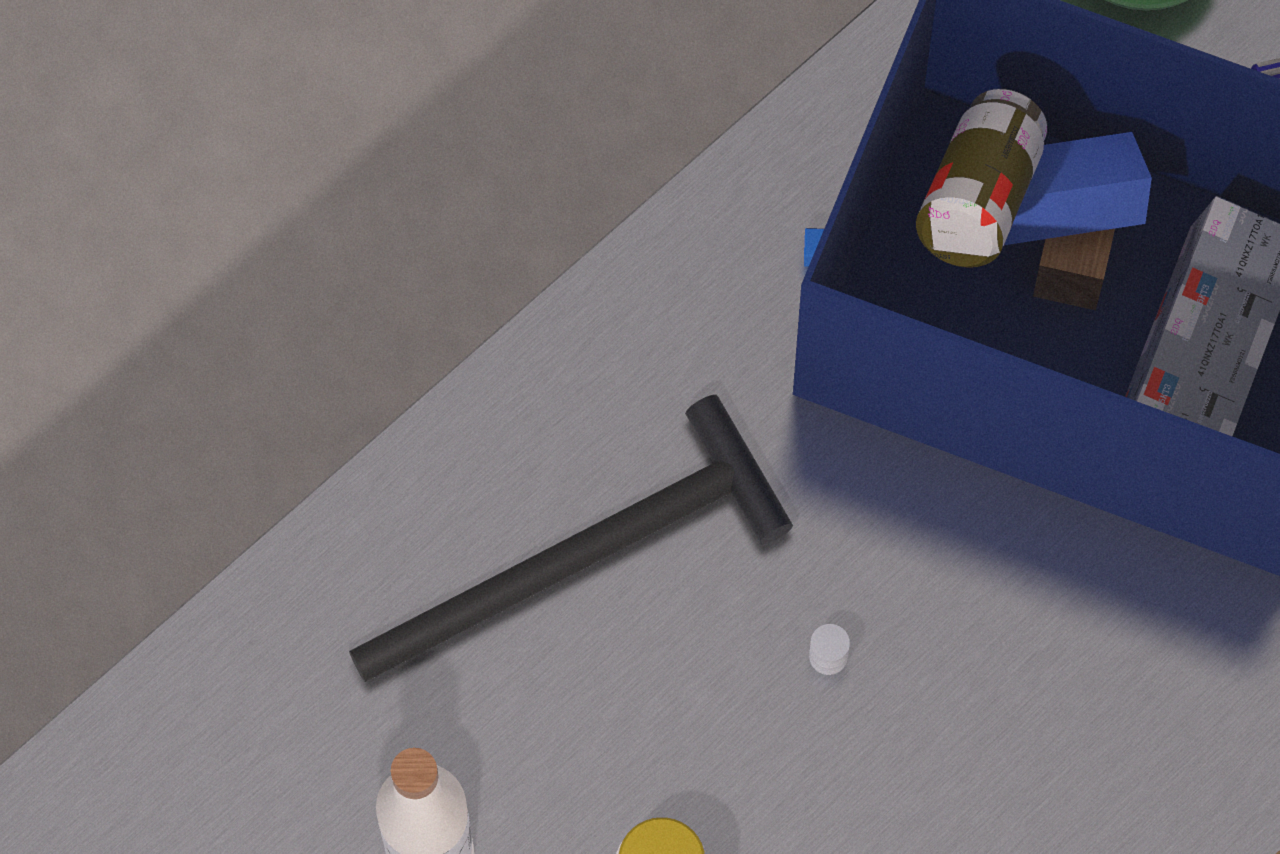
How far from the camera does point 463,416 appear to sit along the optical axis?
326.8cm

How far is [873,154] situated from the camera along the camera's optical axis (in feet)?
10.385

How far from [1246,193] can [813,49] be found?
2.851 ft

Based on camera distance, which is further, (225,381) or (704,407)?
(225,381)

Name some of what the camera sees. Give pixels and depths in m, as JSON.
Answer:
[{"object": "hammer", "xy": [597, 542], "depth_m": 3.210}, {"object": "cylinder", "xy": [829, 649], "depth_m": 3.174}]

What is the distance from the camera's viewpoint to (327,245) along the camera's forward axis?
4.038m

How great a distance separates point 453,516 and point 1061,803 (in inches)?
18.67

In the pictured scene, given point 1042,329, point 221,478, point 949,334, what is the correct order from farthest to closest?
point 221,478 → point 1042,329 → point 949,334

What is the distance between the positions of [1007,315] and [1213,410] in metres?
0.182

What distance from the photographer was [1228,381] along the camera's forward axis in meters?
3.195

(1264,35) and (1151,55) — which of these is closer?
(1151,55)

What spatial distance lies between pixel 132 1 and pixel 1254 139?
1.286 metres

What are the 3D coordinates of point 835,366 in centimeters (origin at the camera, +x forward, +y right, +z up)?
(318.4, 13.6, 4.2)

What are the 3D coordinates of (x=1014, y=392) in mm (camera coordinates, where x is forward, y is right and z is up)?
(3095, 254, 23)

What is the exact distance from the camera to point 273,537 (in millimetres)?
3239

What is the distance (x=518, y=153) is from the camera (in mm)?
4066

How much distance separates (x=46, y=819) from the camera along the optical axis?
3.172 m

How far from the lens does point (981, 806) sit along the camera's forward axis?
10.404 ft
